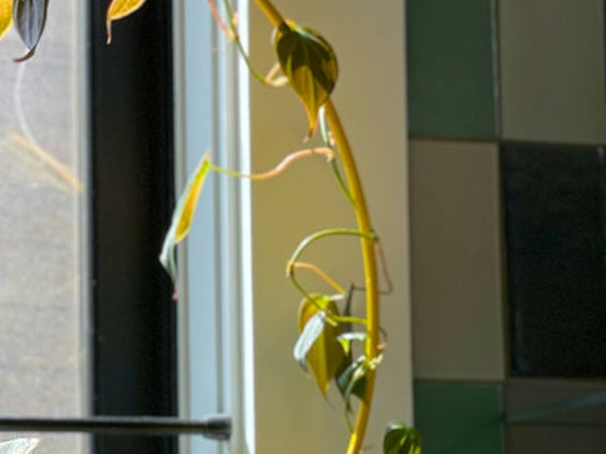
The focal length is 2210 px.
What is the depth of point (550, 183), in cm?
140.5
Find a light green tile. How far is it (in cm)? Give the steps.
Pixel: (455, 262)
Edges: (451, 142), (461, 377)
Apparent size = √((461 - 451)² + (377 - 142)²) = 235 px
True size ≈ 14.8 cm
Distance = focal length · true size / apparent size = 2210 · 14.8 / 235 = 139.2 cm
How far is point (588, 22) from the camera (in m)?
1.42
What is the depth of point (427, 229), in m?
1.38
